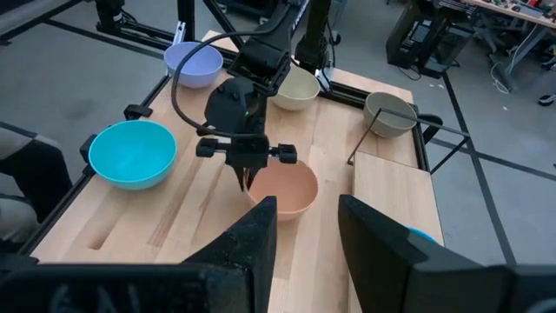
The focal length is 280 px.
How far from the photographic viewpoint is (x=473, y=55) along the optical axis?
3.457m

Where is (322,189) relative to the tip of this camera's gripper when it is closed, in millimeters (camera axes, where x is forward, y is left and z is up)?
(535, -89, -55)

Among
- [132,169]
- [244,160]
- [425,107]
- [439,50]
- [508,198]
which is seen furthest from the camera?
[439,50]

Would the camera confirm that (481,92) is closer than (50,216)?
No

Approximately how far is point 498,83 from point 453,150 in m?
3.327

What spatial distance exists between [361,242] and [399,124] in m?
0.773

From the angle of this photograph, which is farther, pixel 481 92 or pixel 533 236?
pixel 481 92

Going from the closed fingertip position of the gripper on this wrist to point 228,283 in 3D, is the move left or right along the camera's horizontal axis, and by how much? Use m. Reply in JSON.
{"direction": "left", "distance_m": 0.018}

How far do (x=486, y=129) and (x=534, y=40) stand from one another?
1325 millimetres

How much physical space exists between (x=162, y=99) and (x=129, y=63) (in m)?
1.610

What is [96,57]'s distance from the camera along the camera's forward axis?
6.531ft

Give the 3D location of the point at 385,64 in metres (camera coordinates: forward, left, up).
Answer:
(2.865, -1.087, 0.955)

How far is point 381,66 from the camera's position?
9.272ft

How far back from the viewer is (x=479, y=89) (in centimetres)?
293.3

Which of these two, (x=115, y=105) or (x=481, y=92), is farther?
(x=481, y=92)

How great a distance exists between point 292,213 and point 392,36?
3.136 metres

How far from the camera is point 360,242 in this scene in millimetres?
82

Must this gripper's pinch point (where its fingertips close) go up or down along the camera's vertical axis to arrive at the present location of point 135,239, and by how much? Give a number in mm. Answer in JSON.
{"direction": "down", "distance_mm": 125}

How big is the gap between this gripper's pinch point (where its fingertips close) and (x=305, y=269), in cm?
45.3

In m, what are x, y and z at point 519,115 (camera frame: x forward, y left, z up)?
(2.775, -2.404, 0.427)

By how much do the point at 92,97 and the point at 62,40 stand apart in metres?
0.692

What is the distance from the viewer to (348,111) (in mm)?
848

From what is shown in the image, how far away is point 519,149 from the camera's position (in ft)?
7.865

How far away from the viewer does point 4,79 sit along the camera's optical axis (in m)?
1.695

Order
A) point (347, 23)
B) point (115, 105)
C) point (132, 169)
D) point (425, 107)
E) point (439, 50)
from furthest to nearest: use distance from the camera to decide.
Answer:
point (347, 23) → point (439, 50) → point (425, 107) → point (115, 105) → point (132, 169)

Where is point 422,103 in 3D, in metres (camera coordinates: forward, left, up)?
(2.559, -1.314, 0.503)

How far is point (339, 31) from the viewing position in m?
3.127
